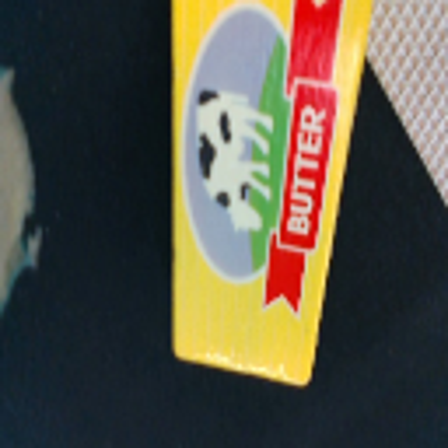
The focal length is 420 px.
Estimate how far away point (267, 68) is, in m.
0.075
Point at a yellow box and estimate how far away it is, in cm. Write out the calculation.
Location: (260, 127)
Opposite edges: (176, 192), (337, 192)
Span in the image = 337 − 176 = 161 px
Physical span ≈ 3.1 cm
Depth = focal length × physical span ÷ span in the image = 420 × 3.1 ÷ 161 = 8.1 cm
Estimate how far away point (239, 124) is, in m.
0.079
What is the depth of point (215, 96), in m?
0.077
